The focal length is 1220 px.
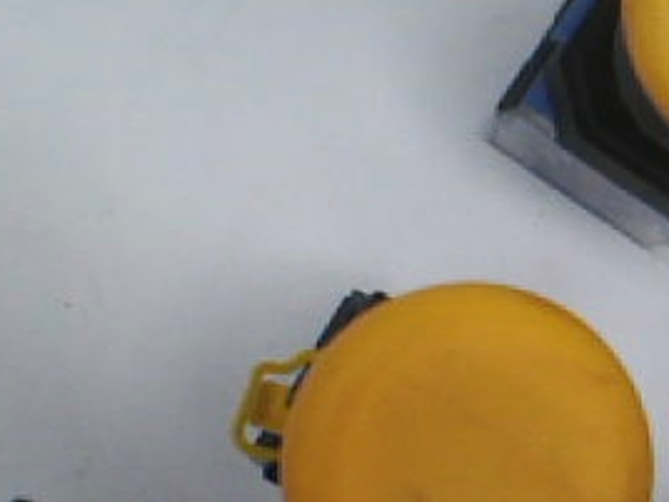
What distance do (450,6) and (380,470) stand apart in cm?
10.4

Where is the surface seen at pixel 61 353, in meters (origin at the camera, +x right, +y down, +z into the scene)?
(-0.041, 0.016, 0.194)

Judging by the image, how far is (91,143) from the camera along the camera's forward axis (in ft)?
0.647

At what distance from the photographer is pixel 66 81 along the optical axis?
198mm

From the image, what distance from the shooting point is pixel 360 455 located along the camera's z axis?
121 mm

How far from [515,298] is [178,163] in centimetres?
8.6

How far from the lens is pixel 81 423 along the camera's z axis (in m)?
0.193

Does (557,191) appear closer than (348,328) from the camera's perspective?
No

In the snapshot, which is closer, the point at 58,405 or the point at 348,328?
the point at 348,328

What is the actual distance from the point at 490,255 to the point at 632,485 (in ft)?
0.263

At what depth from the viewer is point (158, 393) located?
0.636 ft

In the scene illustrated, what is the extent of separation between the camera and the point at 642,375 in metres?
0.198

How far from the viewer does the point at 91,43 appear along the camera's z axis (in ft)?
0.653

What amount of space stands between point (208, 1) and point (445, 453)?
104 millimetres

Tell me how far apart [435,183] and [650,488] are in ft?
0.280

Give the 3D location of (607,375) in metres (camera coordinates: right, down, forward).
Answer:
(0.028, 0.013, 0.124)

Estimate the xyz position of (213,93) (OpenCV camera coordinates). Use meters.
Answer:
(-0.019, -0.025, 0.199)

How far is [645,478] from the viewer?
0.124 meters

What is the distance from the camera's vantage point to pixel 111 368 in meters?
0.194

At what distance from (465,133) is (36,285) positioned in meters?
0.071
